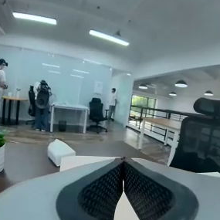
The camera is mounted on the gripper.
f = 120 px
What's the range from the camera to pixel (21, 99)? Tell me briefly. -> Estimated at 2.77 metres.
In three-dimensional space, how far apart are pixel (72, 75) and pixel (37, 108)? Tell me briefly. -> roughly 1.59 metres
Can you tell me which is farther away, pixel (191, 14) or pixel (111, 12)? Answer in a sentence. -> Pixel (111, 12) is more distant.
I need the actual distance from pixel (21, 99) to pixel (111, 12), not the on-screen one. Tell me briefly. -> About 3.59 metres.
Is the gap between the camera and pixel (167, 39) smaller than 5 metres? (Y/N) -> Y.
Can you tell how much farther the camera is from pixel (72, 75) than from pixel (37, 108)? Answer in a sentence. -> I'd say 0.89 metres.
